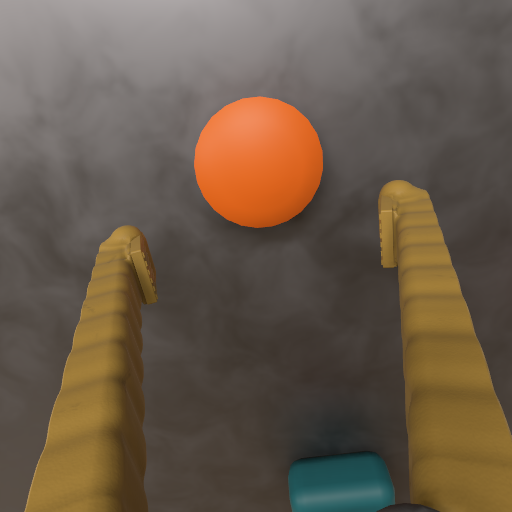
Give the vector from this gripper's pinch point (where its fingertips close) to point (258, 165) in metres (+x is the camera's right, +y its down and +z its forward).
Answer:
(-0.002, -0.047, 0.015)

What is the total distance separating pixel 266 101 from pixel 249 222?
0.271ft

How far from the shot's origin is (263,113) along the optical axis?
0.239m

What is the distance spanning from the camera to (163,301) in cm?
34.8

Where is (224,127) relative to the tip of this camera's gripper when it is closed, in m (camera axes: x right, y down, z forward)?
(-0.025, -0.070, 0.009)

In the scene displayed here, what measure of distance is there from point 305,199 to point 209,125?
83mm

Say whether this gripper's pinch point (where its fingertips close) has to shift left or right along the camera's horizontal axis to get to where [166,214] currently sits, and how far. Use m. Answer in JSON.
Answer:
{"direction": "left", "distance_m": 0.080}

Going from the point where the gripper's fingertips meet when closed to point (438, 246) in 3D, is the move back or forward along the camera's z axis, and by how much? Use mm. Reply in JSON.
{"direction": "back", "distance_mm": 91}

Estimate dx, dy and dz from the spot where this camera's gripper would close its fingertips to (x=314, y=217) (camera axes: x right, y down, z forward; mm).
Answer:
(46, -19, 81)

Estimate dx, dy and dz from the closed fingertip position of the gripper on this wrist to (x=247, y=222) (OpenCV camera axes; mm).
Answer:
(-10, -11, 39)

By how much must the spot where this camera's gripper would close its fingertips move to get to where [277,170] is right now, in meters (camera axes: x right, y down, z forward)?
(0.011, -0.044, 0.017)

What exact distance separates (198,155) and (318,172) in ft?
0.275

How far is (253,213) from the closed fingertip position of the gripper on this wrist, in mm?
34

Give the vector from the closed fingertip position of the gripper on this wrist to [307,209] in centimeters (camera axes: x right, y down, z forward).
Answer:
(3.9, -2.5, 7.9)

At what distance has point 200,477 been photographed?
1.455ft

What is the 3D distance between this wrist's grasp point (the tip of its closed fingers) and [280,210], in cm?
3.7

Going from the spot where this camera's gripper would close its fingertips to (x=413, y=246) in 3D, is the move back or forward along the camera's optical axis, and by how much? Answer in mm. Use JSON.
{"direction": "back", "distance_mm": 86}

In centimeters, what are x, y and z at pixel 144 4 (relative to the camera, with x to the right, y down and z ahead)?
(-7.7, -17.3, 25.5)

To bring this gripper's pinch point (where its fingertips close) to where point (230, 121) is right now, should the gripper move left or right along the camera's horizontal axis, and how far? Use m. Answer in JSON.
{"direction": "left", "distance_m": 0.021}

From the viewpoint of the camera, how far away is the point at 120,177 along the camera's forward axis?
302 millimetres
